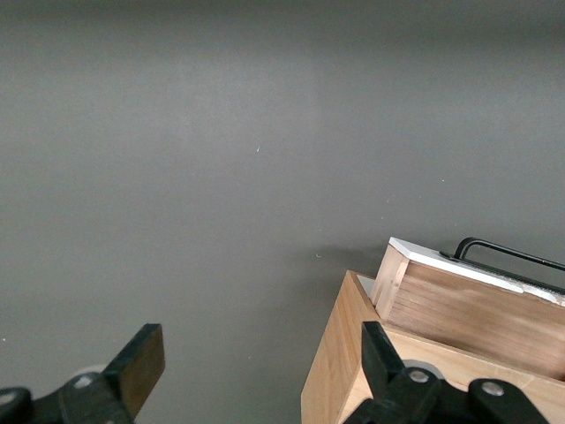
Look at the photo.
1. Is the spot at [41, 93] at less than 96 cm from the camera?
Yes
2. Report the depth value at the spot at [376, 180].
56.2 cm, roughly.
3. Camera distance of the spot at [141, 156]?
56.5 cm, roughly.
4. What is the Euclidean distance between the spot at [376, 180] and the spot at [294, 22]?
Close to 27.9 cm.
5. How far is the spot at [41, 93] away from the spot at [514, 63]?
About 75.4 cm, straight-line.
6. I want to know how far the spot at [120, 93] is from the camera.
The camera is 55.0 cm from the spot at [120, 93].
